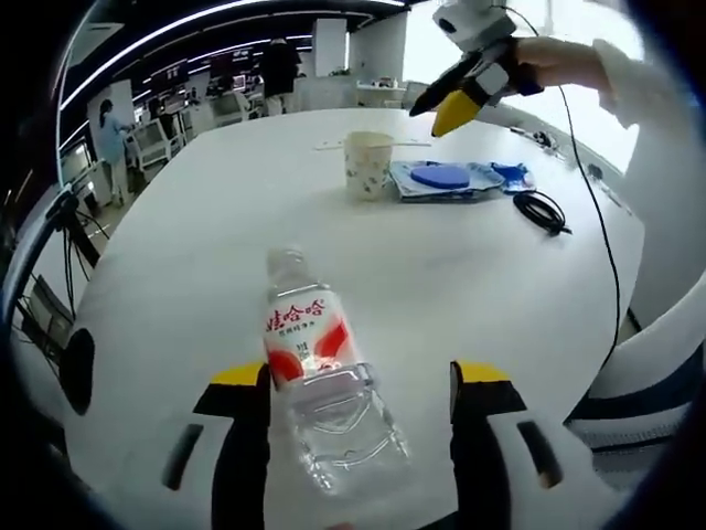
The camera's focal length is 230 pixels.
1. In three-dimensional space, how far apart are point (275,146) and point (533,260)? Answer in a sentence.
It's about 55.6 cm.
2. Pick the farther one: point (282,199) or point (459,112). Answer in a sentence.
It's point (282,199).
3. Point (275,146) — depth? Answer in a sentence.
Point (275,146) sits about 47.7 cm away.
4. Pick the nearer of point (428,192) and point (533,260). Tell me briefly.
Point (533,260), I think.
